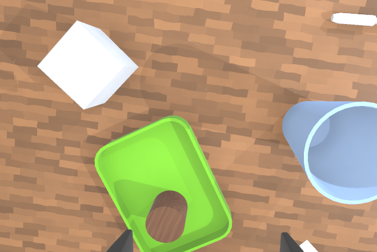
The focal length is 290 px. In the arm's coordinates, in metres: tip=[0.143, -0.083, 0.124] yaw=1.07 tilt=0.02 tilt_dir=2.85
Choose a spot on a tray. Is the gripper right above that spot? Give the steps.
Tray: at (158, 172)
Going straight down, the gripper lands at: (208, 148)
Offset right in the image: about -0.057 m
Offset up in the image: about -0.027 m
Image right, in the arm's axes = (cos(yaw), sin(yaw)) = (cos(1.07), sin(1.07)) = (0.480, 0.877)
Image up, in the arm's axes = (-sin(yaw), cos(yaw)) = (-0.877, 0.480)
Move = offset right * image right + offset up * image up = -0.057 * (0.480, 0.877) + (-0.027) * (-0.877, 0.480) = (-0.004, -0.063) m
New position = tip + move = (0.143, -0.083) + (-0.004, -0.063) = (0.139, -0.146) m
Length of the move = sqrt((-0.004)^2 + (-0.063)^2) = 0.063 m
Lined up (within 0.02 m)? 0.063 >= 0.02, so no
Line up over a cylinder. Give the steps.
Cylinder: at (166, 217)
Going straight down, the gripper lands at: (208, 148)
Offset right in the image: about -0.042 m
Offset up in the image: about -0.061 m
Image right, in the arm's axes = (cos(yaw), sin(yaw)) = (cos(1.07), sin(1.07)) = (0.480, 0.877)
Image up, in the arm's axes = (-sin(yaw), cos(yaw)) = (-0.877, 0.480)
Move = offset right * image right + offset up * image up = -0.042 * (0.480, 0.877) + (-0.061) * (-0.877, 0.480) = (0.033, -0.066) m
New position = tip + move = (0.143, -0.083) + (0.033, -0.066) = (0.176, -0.149) m
Length of the move = sqrt(0.033^2 + (-0.066)^2) = 0.074 m
Lined up already (within 0.02 m)? 0.074 >= 0.02, so no
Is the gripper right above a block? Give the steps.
Block: at (87, 65)
Going straight down, the gripper lands at: (208, 148)
Offset right in the image: about -0.109 m
Offset up in the image: about 0.091 m
Image right, in the arm's axes = (cos(yaw), sin(yaw)) = (cos(1.07), sin(1.07)) = (0.480, 0.877)
Image up, in the arm's axes = (-sin(yaw), cos(yaw)) = (-0.877, 0.480)
Move = offset right * image right + offset up * image up = -0.109 * (0.480, 0.877) + 0.091 * (-0.877, 0.480) = (-0.132, -0.052) m
New position = tip + move = (0.143, -0.083) + (-0.132, -0.052) = (0.011, -0.135) m
Length of the move = sqrt((-0.132)^2 + (-0.052)^2) = 0.142 m
Lined up (within 0.02 m)? 0.142 >= 0.02, so no
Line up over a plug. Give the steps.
Plug: at (364, 20)
Going straight down, the gripper lands at: (208, 148)
Offset right in the image: about 0.154 m
Offset up in the image: about 0.139 m
Image right, in the arm's axes = (cos(yaw), sin(yaw)) = (cos(1.07), sin(1.07)) = (0.480, 0.877)
Image up, in the arm's axes = (-sin(yaw), cos(yaw)) = (-0.877, 0.480)
Move = offset right * image right + offset up * image up = 0.154 * (0.480, 0.877) + 0.139 * (-0.877, 0.480) = (-0.048, 0.202) m
New position = tip + move = (0.143, -0.083) + (-0.048, 0.202) = (0.095, 0.119) m
Length of the move = sqrt((-0.048)^2 + 0.202^2) = 0.208 m
Lined up already (within 0.02 m)? 0.208 >= 0.02, so no
